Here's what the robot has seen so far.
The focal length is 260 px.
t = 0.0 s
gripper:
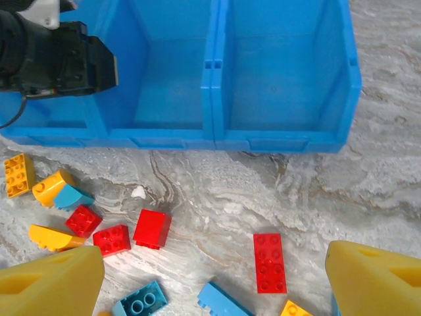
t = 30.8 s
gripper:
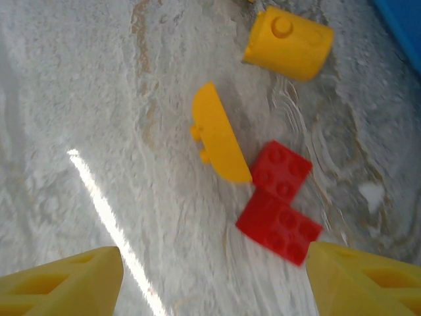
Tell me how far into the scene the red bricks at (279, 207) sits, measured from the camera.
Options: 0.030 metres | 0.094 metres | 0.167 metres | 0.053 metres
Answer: 0.167 metres
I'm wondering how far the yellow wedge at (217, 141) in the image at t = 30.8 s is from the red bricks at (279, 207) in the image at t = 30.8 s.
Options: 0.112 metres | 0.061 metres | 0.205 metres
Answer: 0.061 metres
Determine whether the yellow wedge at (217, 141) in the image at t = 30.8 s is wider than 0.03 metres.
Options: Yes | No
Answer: No
